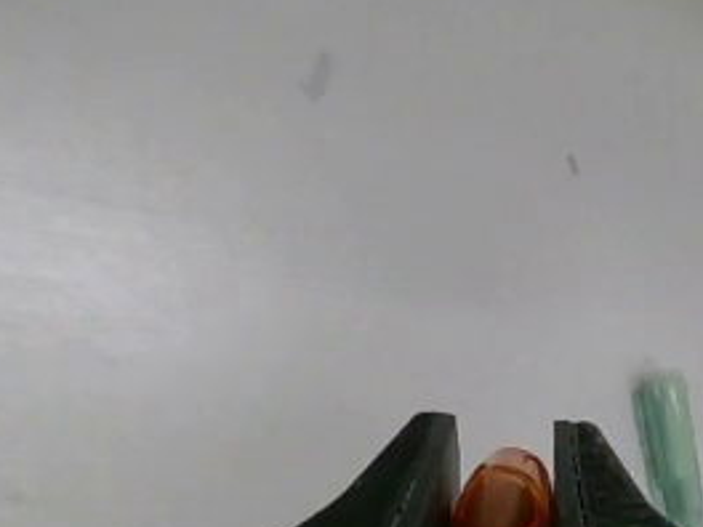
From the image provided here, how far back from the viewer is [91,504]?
0.29 meters

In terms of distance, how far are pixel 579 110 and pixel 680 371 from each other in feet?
0.43

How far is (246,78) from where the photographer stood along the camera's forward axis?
13.61 inches

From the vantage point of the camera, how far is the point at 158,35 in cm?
32.8

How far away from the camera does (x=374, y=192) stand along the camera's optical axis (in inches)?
14.59

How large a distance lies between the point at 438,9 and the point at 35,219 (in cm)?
18.5

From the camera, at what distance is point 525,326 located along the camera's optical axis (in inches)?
16.07

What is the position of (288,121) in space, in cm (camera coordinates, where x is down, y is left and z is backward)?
(-4.6, 1.9, -35.3)

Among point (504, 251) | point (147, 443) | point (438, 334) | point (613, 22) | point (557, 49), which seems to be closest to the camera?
point (147, 443)

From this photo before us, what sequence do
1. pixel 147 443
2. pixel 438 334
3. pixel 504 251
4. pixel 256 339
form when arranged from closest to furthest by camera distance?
pixel 147 443
pixel 256 339
pixel 438 334
pixel 504 251

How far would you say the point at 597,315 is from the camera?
1.439 ft

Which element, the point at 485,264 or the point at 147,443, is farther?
the point at 485,264

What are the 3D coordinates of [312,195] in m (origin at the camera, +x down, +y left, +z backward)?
(-0.022, 0.011, -0.354)

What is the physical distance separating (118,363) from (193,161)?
0.07m

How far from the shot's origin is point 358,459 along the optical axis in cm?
34.5

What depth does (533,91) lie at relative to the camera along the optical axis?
439 mm

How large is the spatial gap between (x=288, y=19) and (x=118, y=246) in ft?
0.34

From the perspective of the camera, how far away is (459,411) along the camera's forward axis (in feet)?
1.24

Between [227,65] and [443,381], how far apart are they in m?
0.13

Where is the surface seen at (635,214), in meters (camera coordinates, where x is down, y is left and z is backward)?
(-0.023, -0.131, -0.470)

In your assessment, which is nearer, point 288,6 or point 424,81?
point 288,6

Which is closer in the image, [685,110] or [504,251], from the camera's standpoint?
[504,251]

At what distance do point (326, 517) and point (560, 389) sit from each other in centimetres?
32.3
